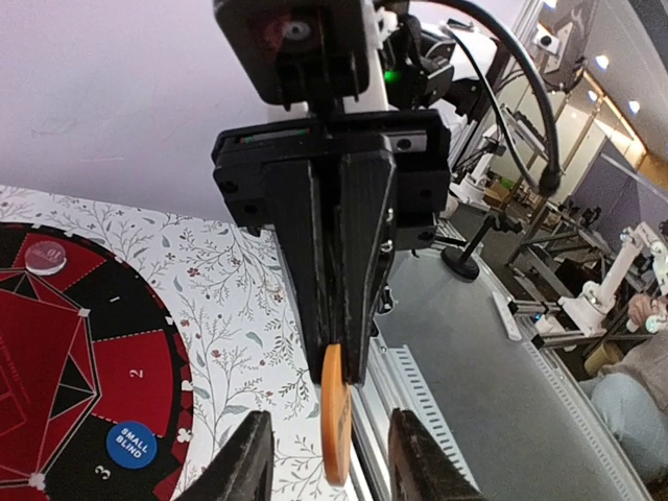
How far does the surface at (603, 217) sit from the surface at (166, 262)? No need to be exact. 3.85 m
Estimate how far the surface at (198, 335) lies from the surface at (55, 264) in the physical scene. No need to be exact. 0.22 m
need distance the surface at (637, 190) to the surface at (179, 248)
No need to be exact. 3.83 m
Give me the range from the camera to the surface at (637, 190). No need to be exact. 2.54 m
